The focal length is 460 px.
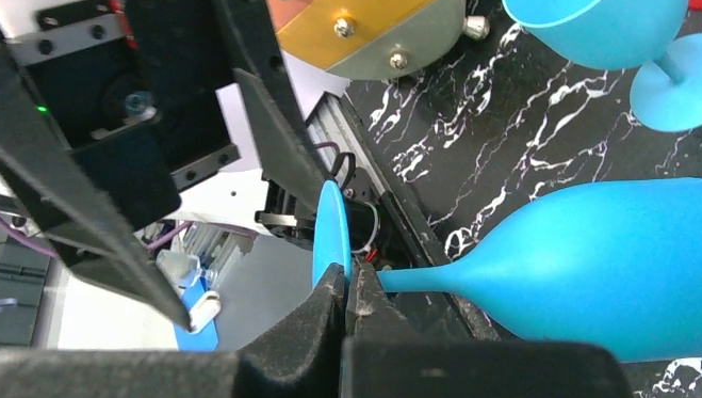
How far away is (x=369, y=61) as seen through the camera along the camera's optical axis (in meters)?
0.556

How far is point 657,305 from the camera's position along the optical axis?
0.527 feet

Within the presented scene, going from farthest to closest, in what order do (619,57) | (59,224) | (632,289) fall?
(619,57), (59,224), (632,289)

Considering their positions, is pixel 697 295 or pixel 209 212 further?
pixel 209 212

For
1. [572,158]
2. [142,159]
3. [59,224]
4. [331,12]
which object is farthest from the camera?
[331,12]

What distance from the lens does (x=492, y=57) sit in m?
0.496

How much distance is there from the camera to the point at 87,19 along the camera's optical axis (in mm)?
191

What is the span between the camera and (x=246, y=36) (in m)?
0.210

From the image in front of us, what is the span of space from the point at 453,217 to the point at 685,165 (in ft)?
0.708

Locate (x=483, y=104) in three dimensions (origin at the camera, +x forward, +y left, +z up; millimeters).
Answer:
(488, -141, 100)

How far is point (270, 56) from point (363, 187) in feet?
1.356

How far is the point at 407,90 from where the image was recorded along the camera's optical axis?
1.998ft

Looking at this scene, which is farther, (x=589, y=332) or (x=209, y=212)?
(x=209, y=212)

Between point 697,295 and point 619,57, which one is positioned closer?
point 697,295

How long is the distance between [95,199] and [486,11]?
0.479m

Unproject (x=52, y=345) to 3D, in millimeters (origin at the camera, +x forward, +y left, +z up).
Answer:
(2188, 1397, -686)

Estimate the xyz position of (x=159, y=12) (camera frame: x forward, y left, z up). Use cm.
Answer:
(19.9, 8.0, 7.8)

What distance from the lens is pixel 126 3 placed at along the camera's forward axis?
189 mm

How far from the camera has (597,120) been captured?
1.236 feet

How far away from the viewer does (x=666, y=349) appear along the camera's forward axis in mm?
168

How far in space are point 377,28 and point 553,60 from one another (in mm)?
183

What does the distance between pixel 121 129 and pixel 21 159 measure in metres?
0.048

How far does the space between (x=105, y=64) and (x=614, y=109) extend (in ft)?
1.175
